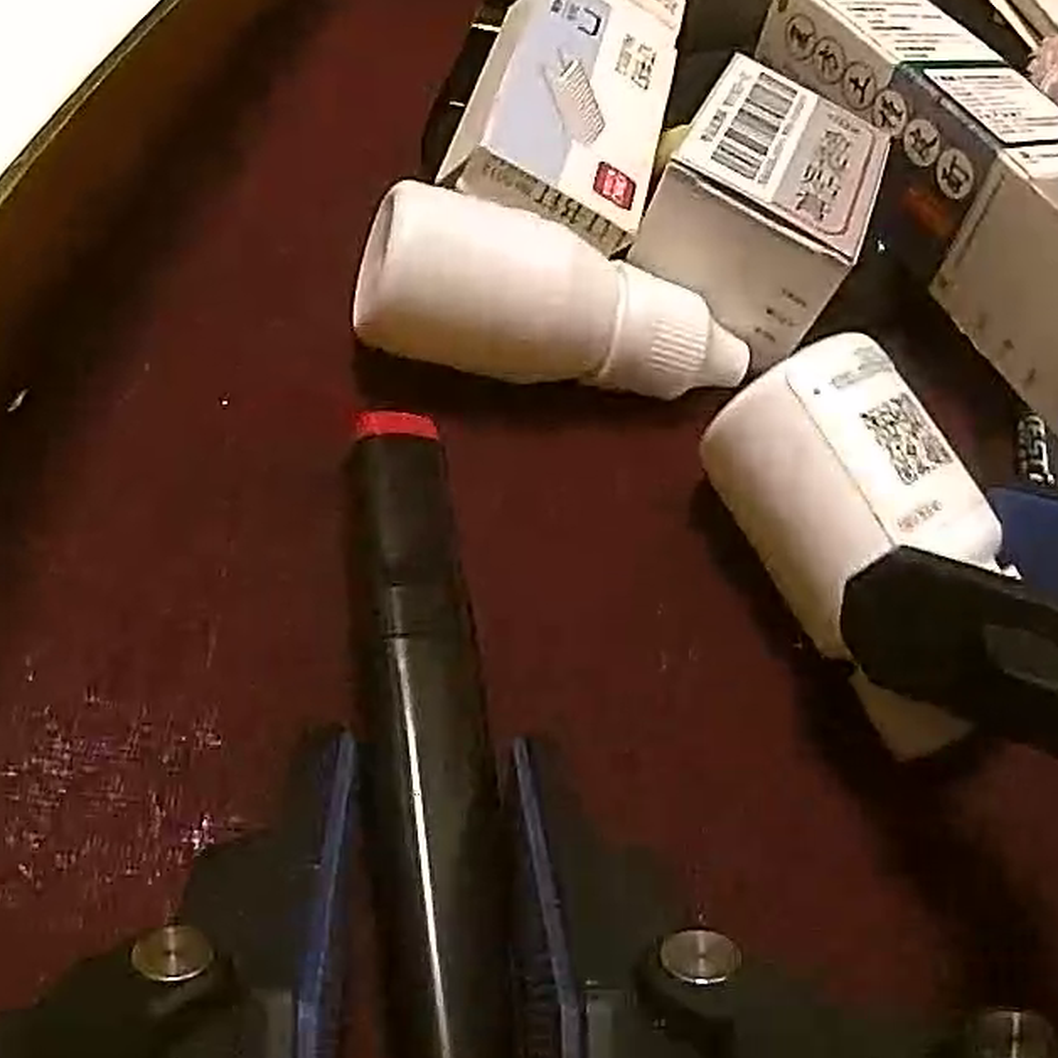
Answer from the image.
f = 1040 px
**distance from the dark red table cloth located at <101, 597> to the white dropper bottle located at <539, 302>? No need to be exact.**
approx. 0.07 meters

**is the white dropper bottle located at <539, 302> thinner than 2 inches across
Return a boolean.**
true

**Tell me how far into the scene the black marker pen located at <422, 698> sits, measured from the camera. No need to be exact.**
approx. 0.12 meters

